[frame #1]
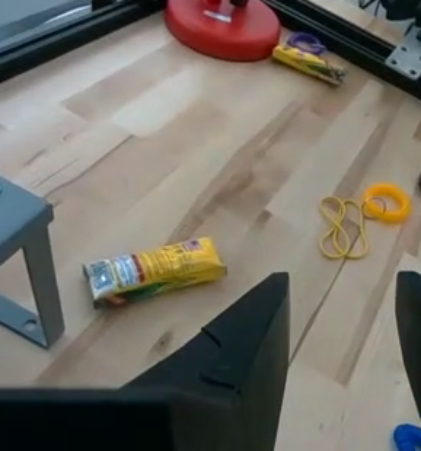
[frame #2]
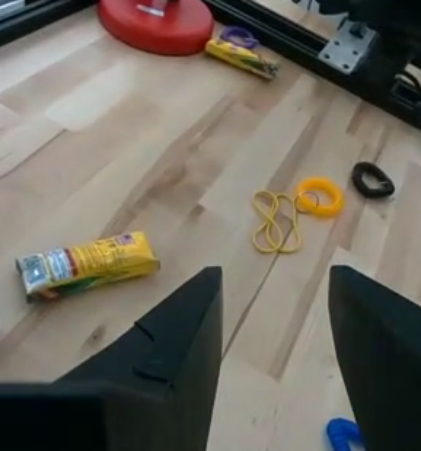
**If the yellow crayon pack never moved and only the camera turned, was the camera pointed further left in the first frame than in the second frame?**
Yes.

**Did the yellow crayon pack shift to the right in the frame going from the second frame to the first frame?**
Yes.

